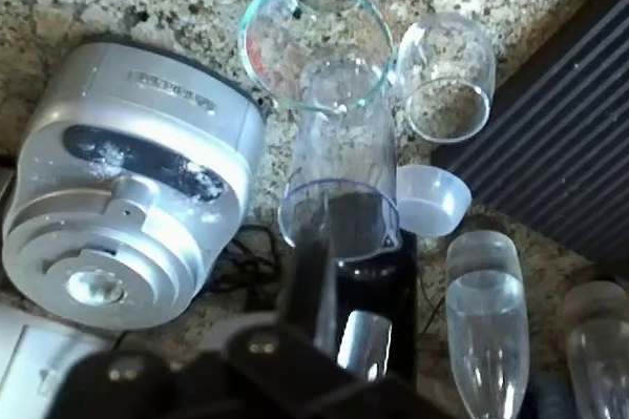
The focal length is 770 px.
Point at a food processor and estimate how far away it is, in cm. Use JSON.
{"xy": [134, 187], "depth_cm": 65.8}
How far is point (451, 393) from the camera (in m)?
1.091
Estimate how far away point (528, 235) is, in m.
0.901
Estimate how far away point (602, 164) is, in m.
0.794
